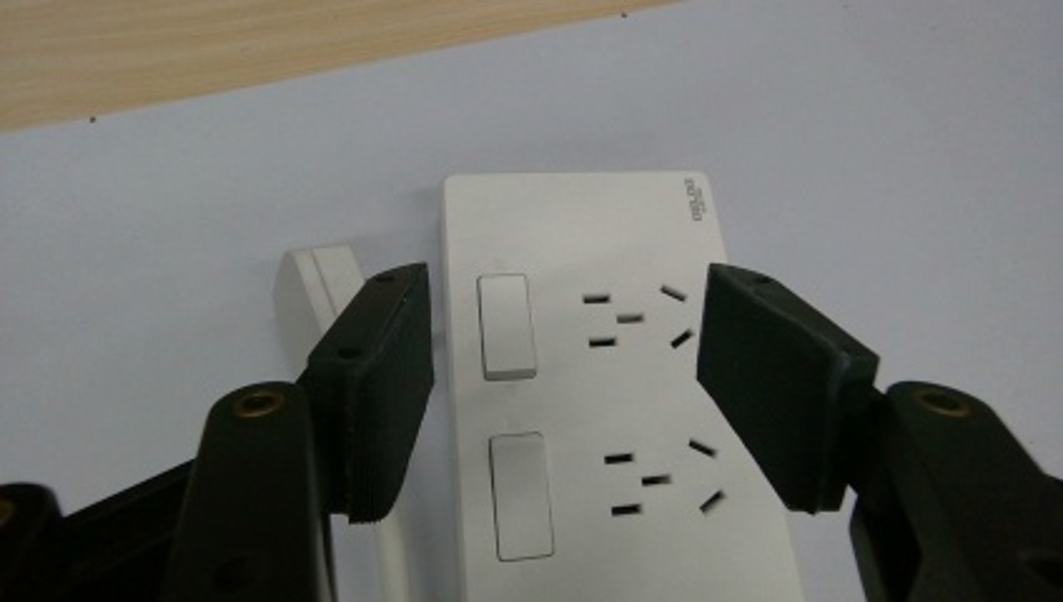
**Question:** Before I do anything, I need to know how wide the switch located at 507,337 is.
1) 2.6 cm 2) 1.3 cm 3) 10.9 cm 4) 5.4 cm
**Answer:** 2

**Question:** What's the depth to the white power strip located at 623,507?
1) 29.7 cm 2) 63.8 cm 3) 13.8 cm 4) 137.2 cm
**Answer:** 3

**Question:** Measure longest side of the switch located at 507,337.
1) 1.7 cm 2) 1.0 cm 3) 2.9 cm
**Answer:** 3

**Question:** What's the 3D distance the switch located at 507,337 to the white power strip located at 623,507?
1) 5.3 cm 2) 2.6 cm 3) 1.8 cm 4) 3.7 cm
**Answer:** 1

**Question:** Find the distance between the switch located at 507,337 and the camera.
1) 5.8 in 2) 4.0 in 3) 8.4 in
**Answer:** 1

